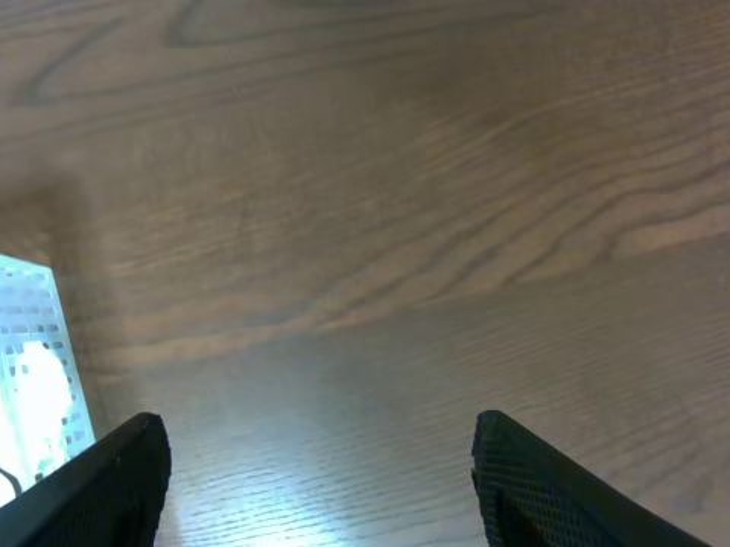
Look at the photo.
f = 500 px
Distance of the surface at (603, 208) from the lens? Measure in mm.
Roughly 375 mm.

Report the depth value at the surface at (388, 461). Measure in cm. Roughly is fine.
Roughly 36 cm.

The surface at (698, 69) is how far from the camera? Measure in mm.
Roughly 384 mm.

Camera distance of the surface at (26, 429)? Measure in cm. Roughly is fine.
Roughly 28 cm.

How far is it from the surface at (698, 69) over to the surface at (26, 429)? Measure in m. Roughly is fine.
Roughly 0.52 m.

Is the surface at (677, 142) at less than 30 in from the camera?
Yes.

